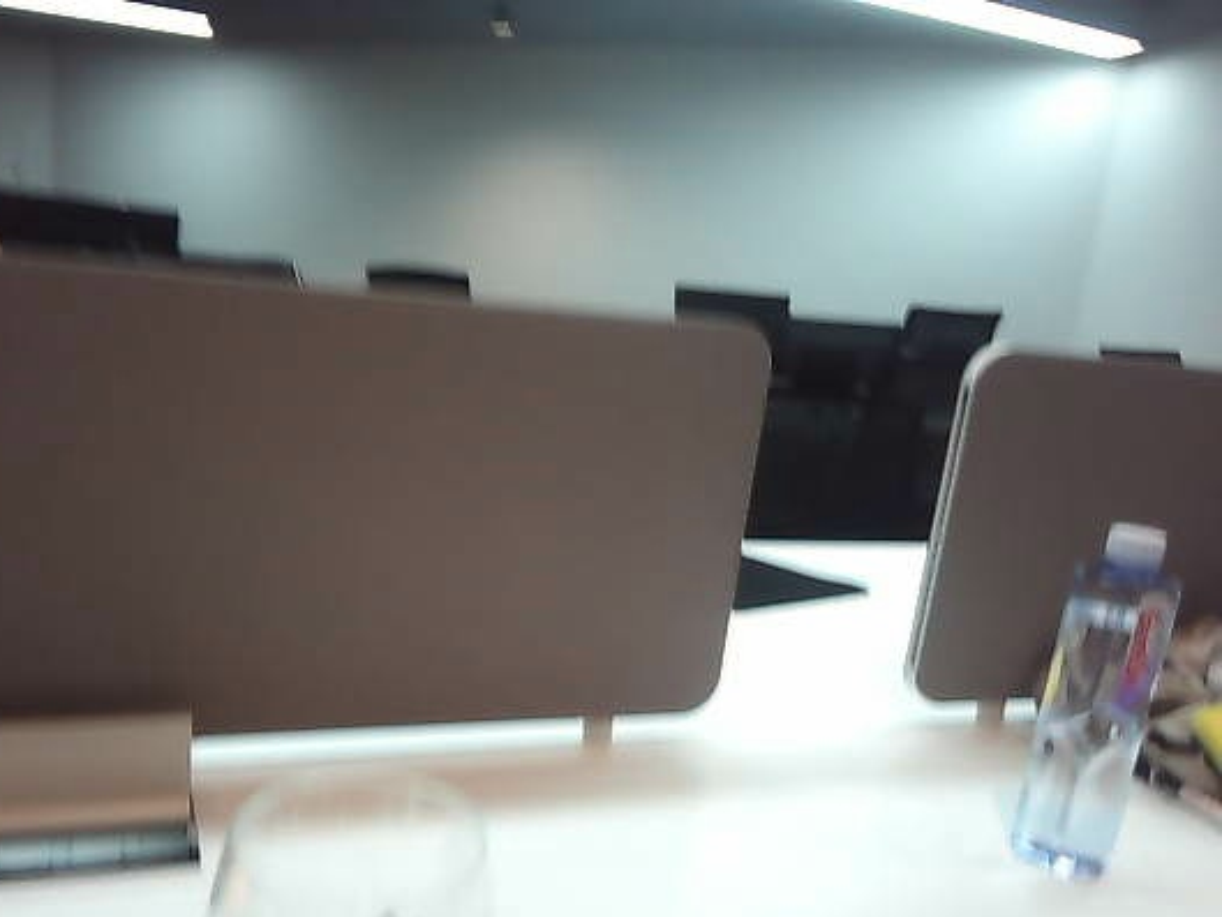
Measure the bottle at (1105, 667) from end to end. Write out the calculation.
True span ≈ 23.6 cm
Opposite edges: (1054, 872), (1141, 527)
Apparent span = √((1141 - 1054)² + (872 - 527)²) = 356 px
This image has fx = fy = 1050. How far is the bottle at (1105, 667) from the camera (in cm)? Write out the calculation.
Distance = focal length × true span / apparent span = 1050 × 23.6 / 356 = 69.6 cm
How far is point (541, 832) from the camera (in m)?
0.690
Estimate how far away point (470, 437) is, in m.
0.722
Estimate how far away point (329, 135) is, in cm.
361.6
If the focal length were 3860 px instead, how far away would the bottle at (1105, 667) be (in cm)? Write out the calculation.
Distance = focal length × true span / apparent span = 3860 × 23.6 / 356 = 255.9 cm
